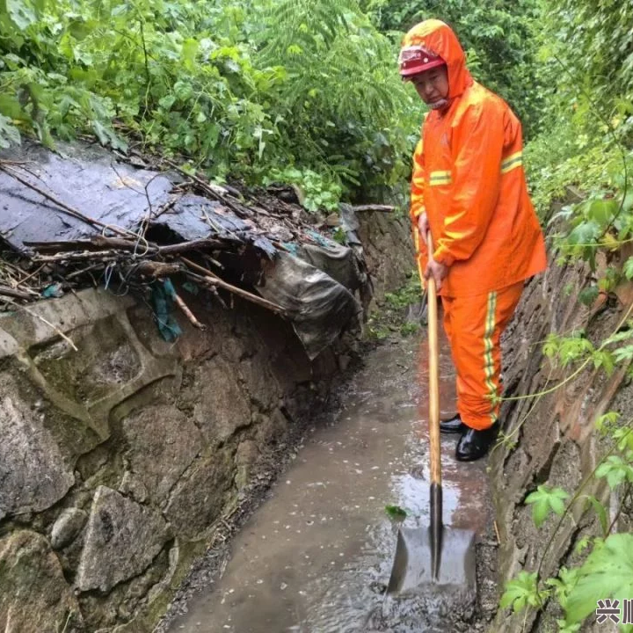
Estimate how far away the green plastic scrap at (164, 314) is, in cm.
285.9
